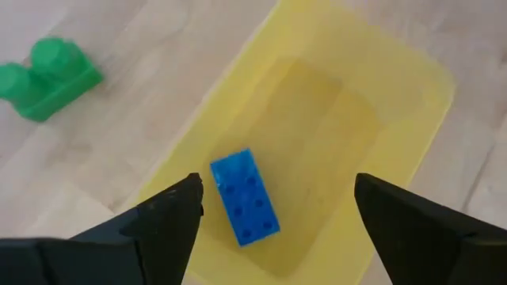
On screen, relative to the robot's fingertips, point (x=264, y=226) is lower.
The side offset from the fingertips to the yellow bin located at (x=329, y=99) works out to 55mm right.
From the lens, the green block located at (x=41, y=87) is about 184mm away.
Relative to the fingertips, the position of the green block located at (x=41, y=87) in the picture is higher.
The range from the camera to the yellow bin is 226mm.
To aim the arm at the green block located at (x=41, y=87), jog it 166mm left and 31mm up.
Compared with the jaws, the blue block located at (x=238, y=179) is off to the left.
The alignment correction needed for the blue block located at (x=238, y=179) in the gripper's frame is 22mm left and 32mm down.
